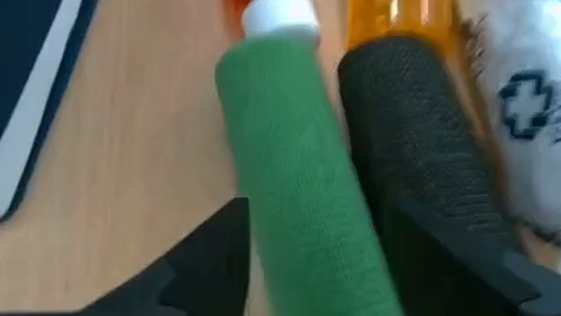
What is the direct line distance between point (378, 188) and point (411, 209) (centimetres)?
3.8 centimetres

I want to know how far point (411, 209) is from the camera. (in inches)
3.8 inches

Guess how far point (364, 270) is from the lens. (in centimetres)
12.4 centimetres

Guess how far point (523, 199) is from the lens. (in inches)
5.4 inches

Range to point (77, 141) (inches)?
6.9 inches

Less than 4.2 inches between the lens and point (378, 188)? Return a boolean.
false

